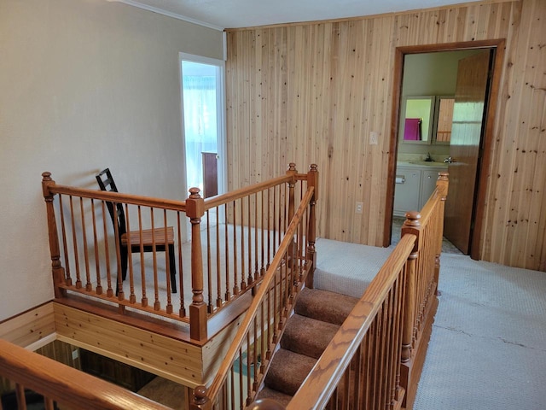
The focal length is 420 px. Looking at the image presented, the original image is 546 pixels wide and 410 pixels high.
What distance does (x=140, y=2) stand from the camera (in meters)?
3.63

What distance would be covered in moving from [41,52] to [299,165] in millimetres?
2685

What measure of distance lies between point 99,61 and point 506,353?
363cm

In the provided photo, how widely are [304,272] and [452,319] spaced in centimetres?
117

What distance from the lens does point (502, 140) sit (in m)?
3.70

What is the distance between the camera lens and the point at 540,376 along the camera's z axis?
2.28 metres

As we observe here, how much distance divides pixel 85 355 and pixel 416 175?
4.60 meters

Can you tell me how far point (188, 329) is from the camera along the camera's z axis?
2783 mm

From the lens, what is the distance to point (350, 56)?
13.7 ft

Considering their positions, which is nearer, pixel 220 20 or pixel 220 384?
pixel 220 384

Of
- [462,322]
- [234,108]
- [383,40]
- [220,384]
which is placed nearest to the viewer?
[220,384]

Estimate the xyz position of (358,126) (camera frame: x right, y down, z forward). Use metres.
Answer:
(0.88, -0.80, 4.27)

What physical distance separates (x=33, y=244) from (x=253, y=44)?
10.1 ft

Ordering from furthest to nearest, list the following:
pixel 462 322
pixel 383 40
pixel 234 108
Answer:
pixel 234 108 → pixel 383 40 → pixel 462 322

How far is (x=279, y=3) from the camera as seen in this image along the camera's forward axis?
3.64 meters

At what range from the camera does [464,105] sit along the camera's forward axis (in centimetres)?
432

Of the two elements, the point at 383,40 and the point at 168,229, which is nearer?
the point at 168,229

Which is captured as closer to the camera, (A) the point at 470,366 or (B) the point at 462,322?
(A) the point at 470,366

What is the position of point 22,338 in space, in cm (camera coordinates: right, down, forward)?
(-178, 95, 295)

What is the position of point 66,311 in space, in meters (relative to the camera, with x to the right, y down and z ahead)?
(-1.54, 0.80, 3.11)

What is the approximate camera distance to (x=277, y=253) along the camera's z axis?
285 centimetres

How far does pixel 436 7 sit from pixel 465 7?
238mm

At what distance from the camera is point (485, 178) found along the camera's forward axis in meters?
3.81
